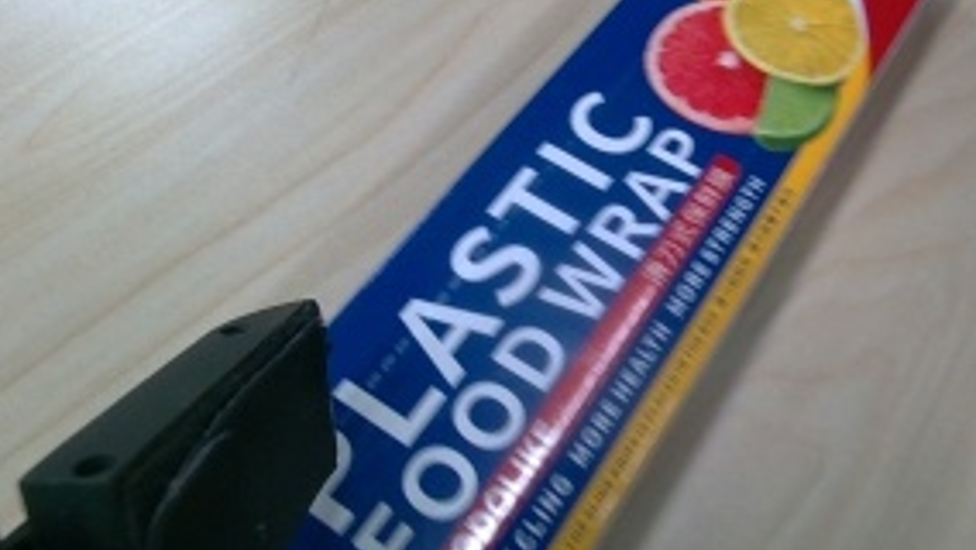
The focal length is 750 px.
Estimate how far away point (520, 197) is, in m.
0.144
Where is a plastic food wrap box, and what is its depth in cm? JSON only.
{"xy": [527, 338], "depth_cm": 13.3}
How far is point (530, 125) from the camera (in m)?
0.150
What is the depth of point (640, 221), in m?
0.143
